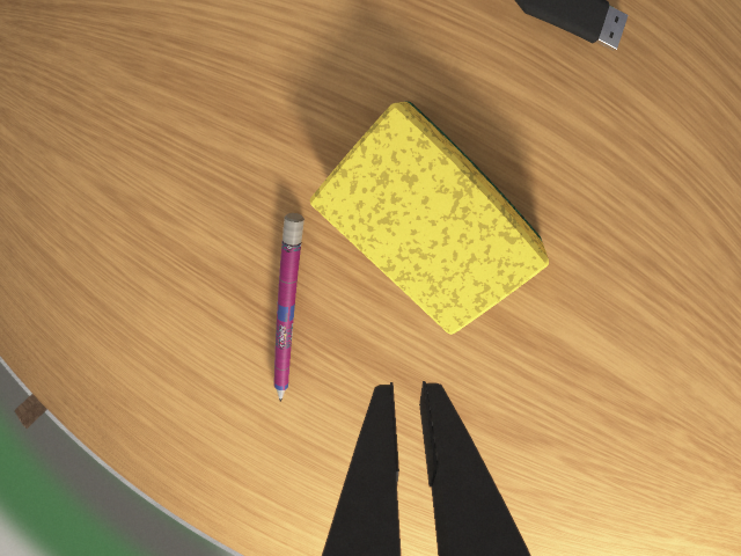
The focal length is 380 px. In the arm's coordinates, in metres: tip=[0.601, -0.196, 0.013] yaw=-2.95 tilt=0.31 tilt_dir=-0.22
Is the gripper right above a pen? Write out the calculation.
Pen: at (287, 298)
Where the gripper would land: (438, 277)
Offset right in the image ≈ -0.085 m
Offset up in the image ≈ -0.035 m
Image right, in the arm's axes = (cos(yaw), sin(yaw)) = (cos(-2.95), sin(-2.95)) = (-0.982, -0.190)
Image up, in the arm's axes = (-sin(yaw), cos(yaw)) = (0.190, -0.982)
Move = offset right · image right + offset up · image up = -0.085 · (-0.982, -0.190) + (-0.035) · (0.190, -0.982) = (0.077, 0.051) m
New position = tip + move = (0.601, -0.196) + (0.077, 0.051) = (0.678, -0.145) m
Length of the move = √(0.077² + 0.051²) = 0.092 m
Lined up (within 0.02 m)? 0.092 ≥ 0.02, so no
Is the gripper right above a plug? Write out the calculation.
Plug: at (581, 19)
Where the gripper would land: (438, 277)
Offset right in the image ≈ 0.053 m
Offset up in the image ≈ 0.114 m
Image right, in the arm's axes = (cos(yaw), sin(yaw)) = (cos(-2.95), sin(-2.95)) = (-0.982, -0.190)
Image up, in the arm's axes = (-sin(yaw), cos(yaw)) = (0.190, -0.982)
Move = offset right · image right + offset up · image up = 0.053 · (-0.982, -0.190) + 0.114 · (0.190, -0.982) = (-0.030, -0.122) m
New position = tip + move = (0.601, -0.196) + (-0.030, -0.122) = (0.571, -0.318) m
Length of the move = √((-0.030)² + (-0.122)²) = 0.126 m
Lined up (within 0.02 m)? 0.126 ≥ 0.02, so no
